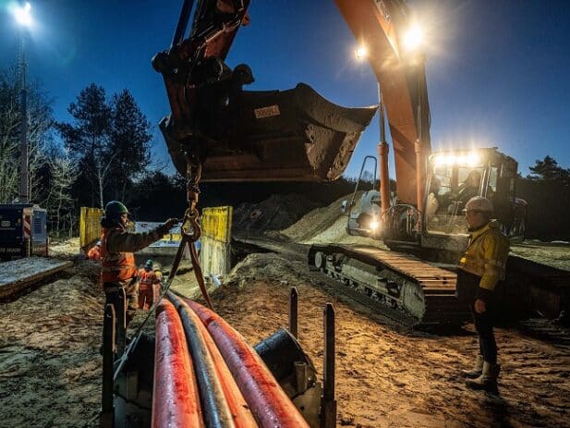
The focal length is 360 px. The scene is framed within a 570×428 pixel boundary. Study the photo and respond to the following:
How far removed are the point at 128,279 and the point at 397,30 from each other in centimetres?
612

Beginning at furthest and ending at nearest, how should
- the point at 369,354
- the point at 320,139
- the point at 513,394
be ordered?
the point at 369,354
the point at 513,394
the point at 320,139

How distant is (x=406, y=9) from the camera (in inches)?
263

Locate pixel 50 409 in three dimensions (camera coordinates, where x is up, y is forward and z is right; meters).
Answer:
(-1.73, 3.17, -2.07)

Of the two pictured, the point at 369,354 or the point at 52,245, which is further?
the point at 52,245

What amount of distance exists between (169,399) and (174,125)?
195 centimetres

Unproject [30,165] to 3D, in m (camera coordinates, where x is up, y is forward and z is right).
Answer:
(2.87, 21.05, -14.95)

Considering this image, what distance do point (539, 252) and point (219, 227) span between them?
1368cm

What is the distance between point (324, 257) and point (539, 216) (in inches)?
886

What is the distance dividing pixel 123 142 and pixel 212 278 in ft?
89.9

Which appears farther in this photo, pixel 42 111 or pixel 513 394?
pixel 42 111

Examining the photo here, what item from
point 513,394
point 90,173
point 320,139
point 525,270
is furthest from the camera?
point 90,173

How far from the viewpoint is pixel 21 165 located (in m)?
13.4

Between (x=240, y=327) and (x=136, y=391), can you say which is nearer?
(x=136, y=391)

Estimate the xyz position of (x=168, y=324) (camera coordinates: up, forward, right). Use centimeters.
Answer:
(-80, 262, -84)

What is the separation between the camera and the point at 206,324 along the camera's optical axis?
2938 millimetres

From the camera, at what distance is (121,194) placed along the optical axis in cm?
3349

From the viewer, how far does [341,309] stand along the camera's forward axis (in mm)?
6758

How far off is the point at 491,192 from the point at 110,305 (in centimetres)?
704

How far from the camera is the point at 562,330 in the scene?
19.5ft

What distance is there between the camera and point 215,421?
152cm

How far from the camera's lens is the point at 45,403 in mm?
3262

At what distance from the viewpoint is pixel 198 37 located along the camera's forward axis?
2.63 m
